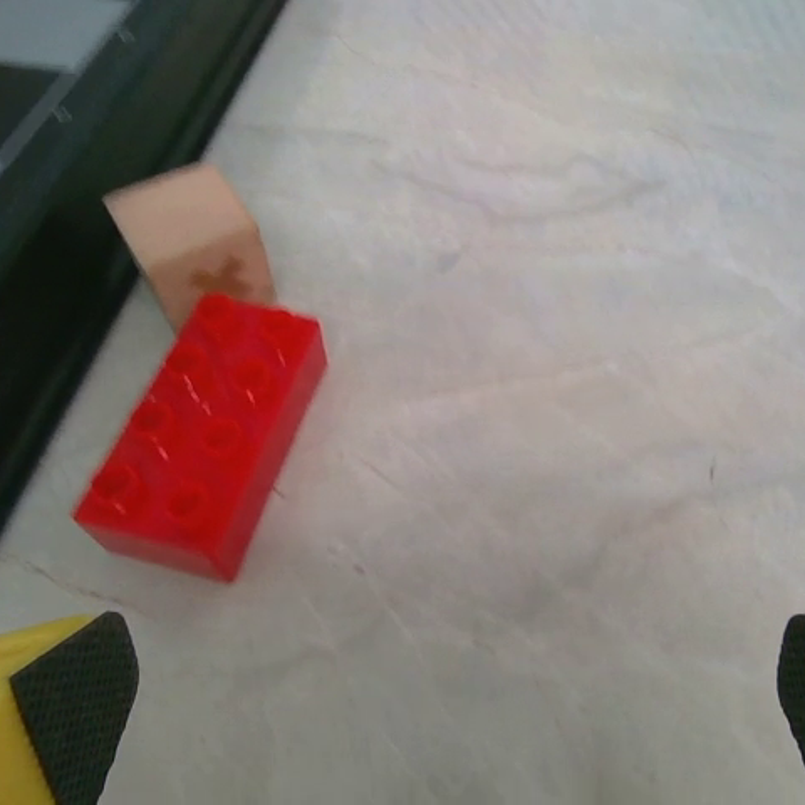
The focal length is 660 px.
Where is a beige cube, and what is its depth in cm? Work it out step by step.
Location: (185, 235)
Endpoints: (144, 272), (252, 218)
Apparent size = √((252 − 144)² + (272 − 218)²) = 121 px
True size ≈ 2.9 cm
Distance = focal length × true size / apparent size = 660 × 2.9 / 121 = 15.8 cm
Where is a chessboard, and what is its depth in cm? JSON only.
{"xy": [25, 202], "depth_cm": 15.2}
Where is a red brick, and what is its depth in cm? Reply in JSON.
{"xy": [202, 436], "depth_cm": 14.3}
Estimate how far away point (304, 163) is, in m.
0.226
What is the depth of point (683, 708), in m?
0.135
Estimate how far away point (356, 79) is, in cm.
25.5
